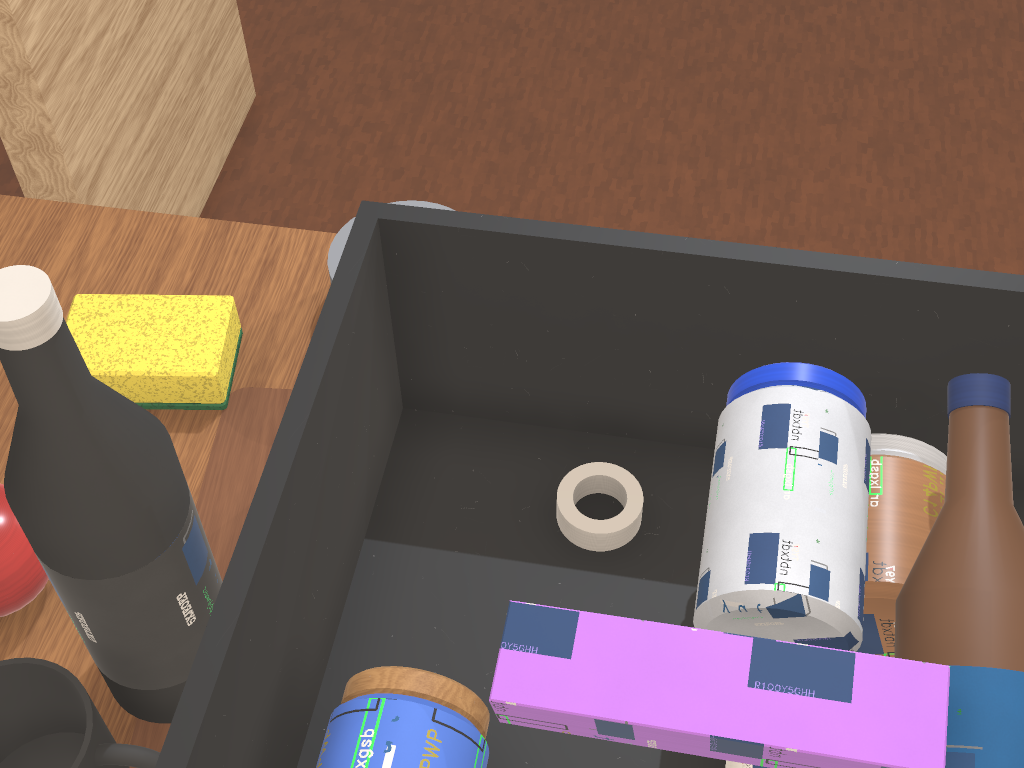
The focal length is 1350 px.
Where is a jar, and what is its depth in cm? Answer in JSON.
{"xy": [406, 723], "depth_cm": 64.0}
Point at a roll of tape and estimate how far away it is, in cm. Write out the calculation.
Location: (594, 528)
Edges: (600, 462), (600, 550)
Size in pixels = 550 - 462 = 88 px
Real size: about 5.4 cm
Distance = focal length * real size / size in pixels = 1350 * 5.4 / 88 = 82.8 cm
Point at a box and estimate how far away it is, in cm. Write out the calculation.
Location: (717, 692)
Edges: (497, 662), (946, 729)
Size in pixels = sqrt((946 - 497)^2 + (729 - 662)^2) = 454 px
Real size: about 19.0 cm
Distance = focal length * real size / size in pixels = 1350 * 19.0 / 454 = 56.5 cm
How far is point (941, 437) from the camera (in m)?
0.791
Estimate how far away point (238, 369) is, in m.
0.892
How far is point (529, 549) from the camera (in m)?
0.796
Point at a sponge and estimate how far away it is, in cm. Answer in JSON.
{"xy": [160, 347], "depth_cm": 85.5}
